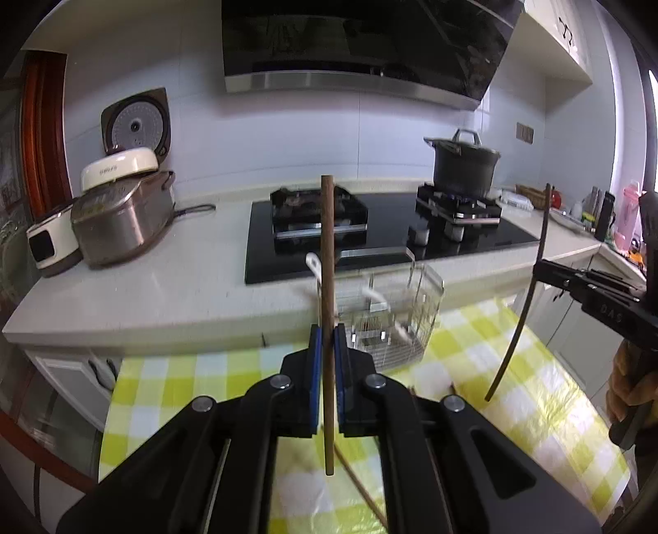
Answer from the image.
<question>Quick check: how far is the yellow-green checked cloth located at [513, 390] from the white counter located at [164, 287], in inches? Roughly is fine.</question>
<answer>25 in</answer>
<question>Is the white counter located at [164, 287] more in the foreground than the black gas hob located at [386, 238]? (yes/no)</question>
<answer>yes</answer>
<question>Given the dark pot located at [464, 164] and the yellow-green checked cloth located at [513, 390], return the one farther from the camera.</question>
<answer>the dark pot</answer>
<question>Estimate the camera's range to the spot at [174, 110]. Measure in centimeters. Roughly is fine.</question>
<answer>59 cm</answer>
